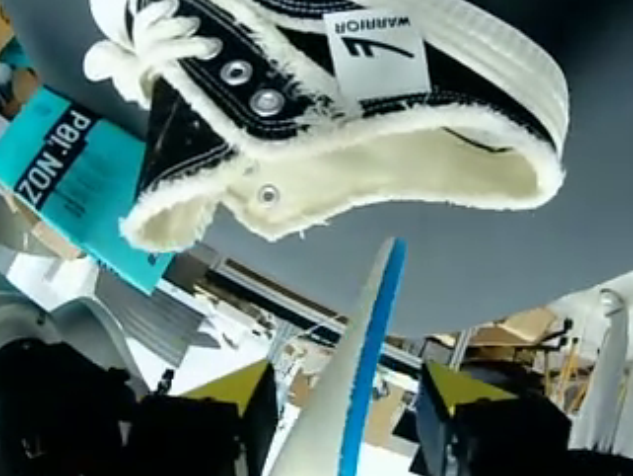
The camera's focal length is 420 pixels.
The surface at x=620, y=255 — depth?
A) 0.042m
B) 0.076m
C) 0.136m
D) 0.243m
D) 0.243m
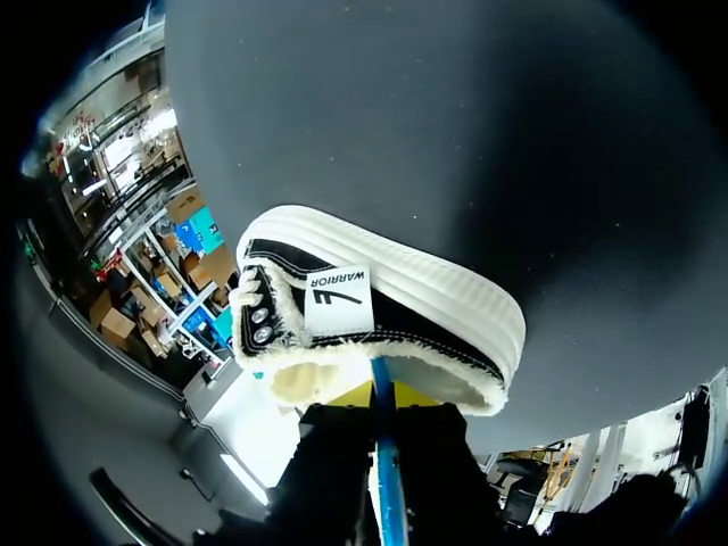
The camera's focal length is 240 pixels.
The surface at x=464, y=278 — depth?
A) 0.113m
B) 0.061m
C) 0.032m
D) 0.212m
A) 0.113m
